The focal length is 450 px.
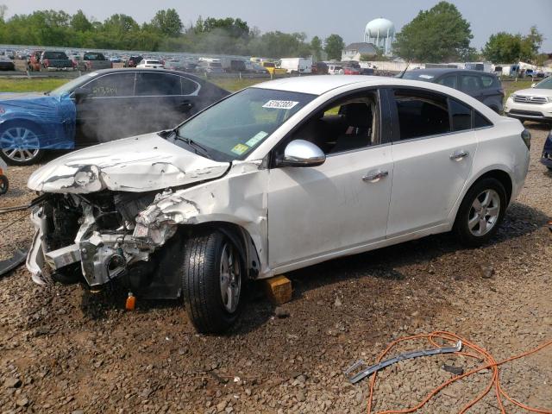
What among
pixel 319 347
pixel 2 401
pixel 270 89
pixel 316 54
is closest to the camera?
pixel 2 401

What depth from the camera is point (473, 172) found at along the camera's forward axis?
13.5 feet

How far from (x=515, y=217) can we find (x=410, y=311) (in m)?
2.79

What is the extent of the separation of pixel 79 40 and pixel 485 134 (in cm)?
7948

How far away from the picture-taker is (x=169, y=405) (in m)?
2.48

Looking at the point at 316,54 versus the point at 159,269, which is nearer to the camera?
the point at 159,269

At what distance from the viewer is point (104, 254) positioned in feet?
9.29

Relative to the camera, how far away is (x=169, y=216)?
9.19 ft

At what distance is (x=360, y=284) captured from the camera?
3.75m

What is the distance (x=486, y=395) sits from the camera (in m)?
2.60

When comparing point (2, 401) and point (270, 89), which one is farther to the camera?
point (270, 89)

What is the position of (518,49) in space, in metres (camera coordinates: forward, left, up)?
(57.66, -30.92, 20.04)

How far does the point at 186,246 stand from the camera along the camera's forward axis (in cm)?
297

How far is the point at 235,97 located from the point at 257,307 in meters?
1.94

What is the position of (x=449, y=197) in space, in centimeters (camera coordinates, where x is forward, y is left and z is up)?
(403, -155, 8)

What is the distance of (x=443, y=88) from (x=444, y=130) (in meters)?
0.44

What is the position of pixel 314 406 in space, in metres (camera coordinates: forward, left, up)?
(2.50, -0.21, -1.10)

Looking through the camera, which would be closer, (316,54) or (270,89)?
(270,89)

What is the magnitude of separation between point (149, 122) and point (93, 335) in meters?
5.61

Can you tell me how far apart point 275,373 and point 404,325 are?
106cm

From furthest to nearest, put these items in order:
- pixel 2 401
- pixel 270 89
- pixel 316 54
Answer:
1. pixel 316 54
2. pixel 270 89
3. pixel 2 401

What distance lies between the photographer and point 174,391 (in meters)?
2.58

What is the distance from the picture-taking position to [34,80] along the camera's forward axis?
76.0 ft
